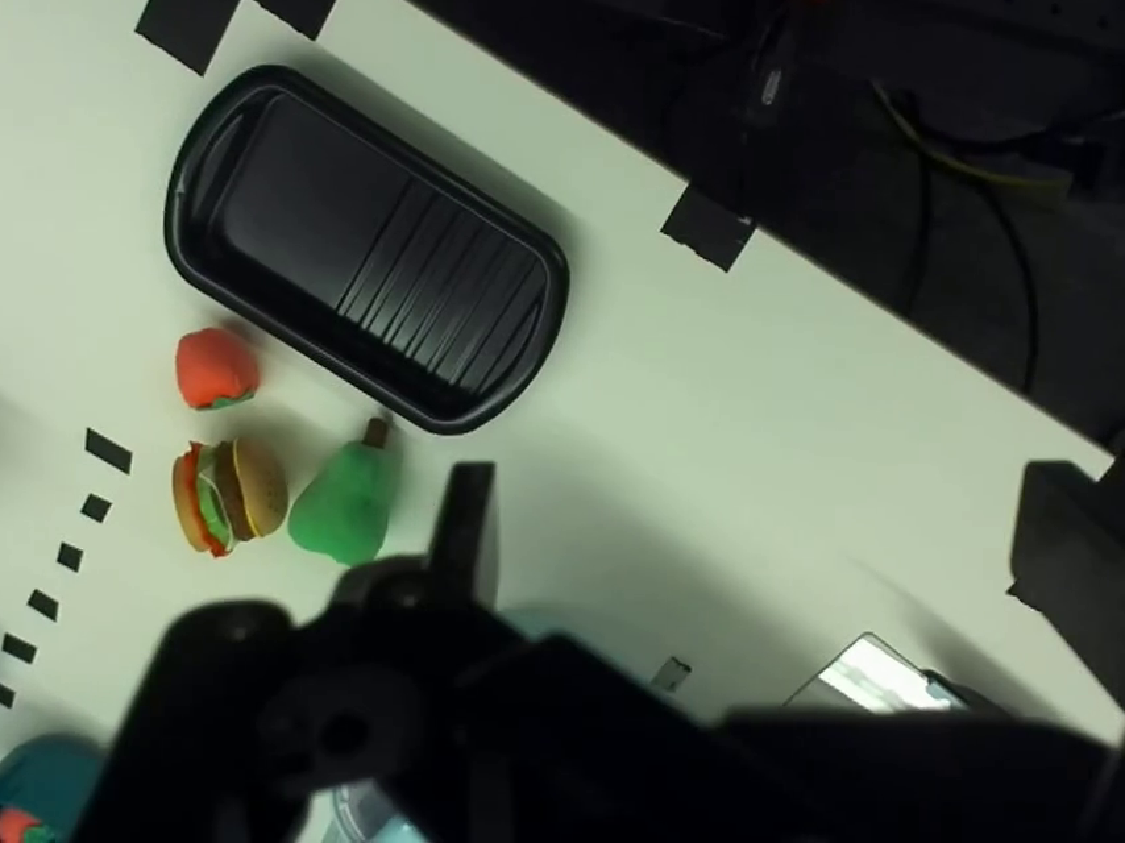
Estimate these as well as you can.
> If this photo were turned upside down, which would then appear lower in it: the strawberry seen at column 216, row 366 or the green toy pear? Format: JSON
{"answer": "the strawberry"}
> To spot the green toy pear near the end of an edge-to-edge sweep of the photo, should the sweep begin at the left or right edge? Format: JSON
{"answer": "right"}
> With pixel columns counted from the left edge, is the centre column minus the black tray seen at column 364, row 250's column positive or negative? Format: JSON
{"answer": "positive"}
